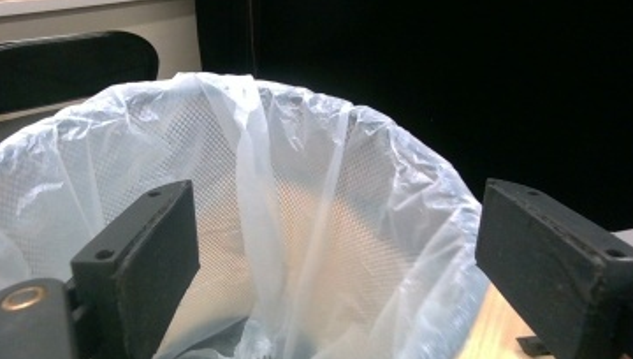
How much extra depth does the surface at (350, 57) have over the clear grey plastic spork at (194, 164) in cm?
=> There isn't a clear grey plastic spork in this view.
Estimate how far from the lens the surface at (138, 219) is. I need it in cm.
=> About 7.7 cm.
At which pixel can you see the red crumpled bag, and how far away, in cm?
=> I can't see the red crumpled bag here.
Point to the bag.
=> (280, 222)
